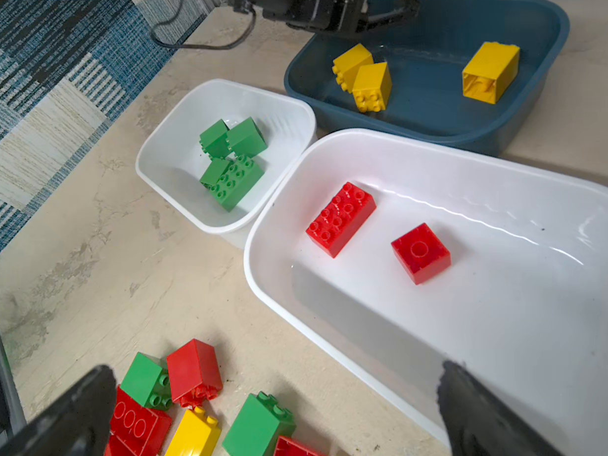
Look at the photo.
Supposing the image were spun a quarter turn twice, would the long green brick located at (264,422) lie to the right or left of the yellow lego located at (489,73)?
Right.
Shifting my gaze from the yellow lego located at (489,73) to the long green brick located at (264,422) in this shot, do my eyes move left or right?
Left.
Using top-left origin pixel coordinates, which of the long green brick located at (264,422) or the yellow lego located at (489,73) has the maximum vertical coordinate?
The long green brick.
